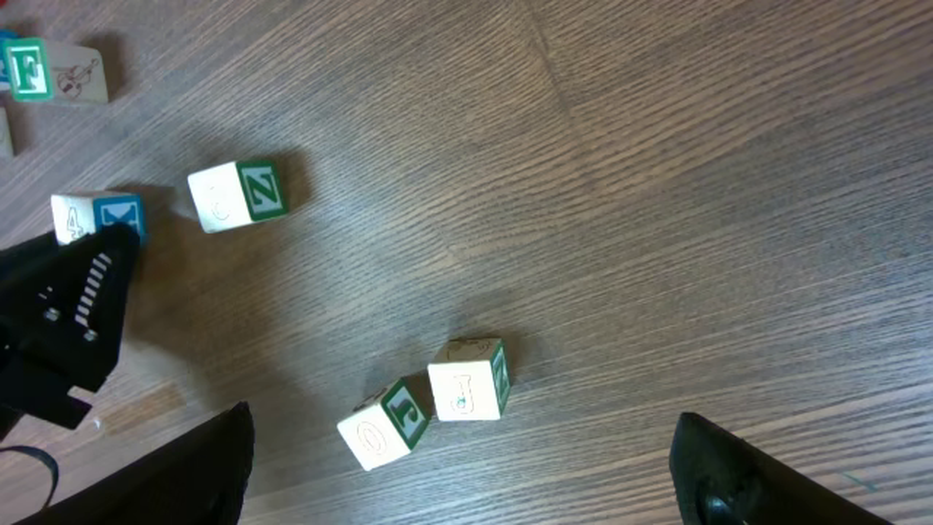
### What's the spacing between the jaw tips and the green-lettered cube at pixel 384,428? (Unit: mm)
About 147 millimetres.

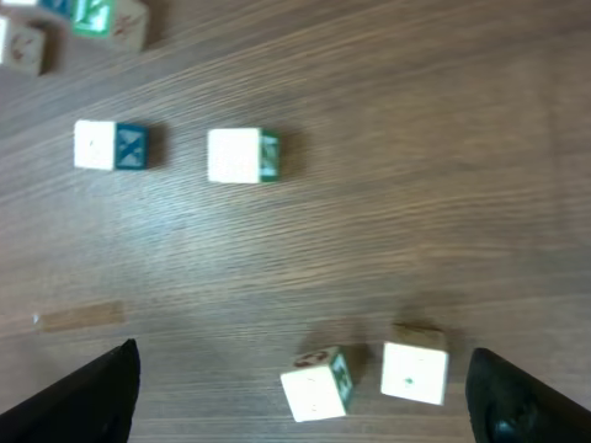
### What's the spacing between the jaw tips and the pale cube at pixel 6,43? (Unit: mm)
About 301 millimetres.

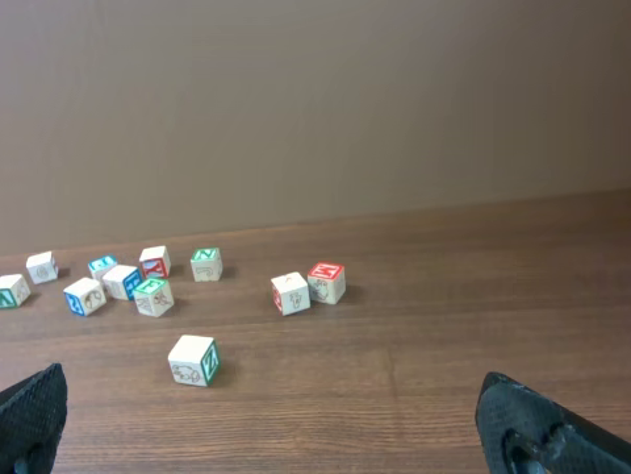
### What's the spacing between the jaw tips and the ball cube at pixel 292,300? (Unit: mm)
About 334 millimetres.

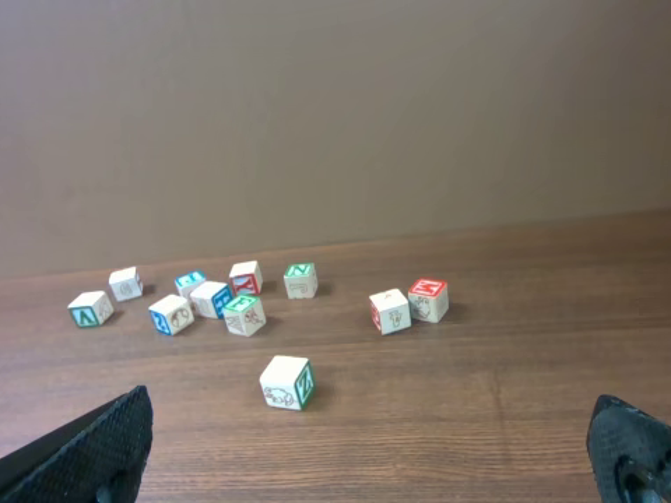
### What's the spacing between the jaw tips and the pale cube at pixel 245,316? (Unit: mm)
About 381 millimetres.

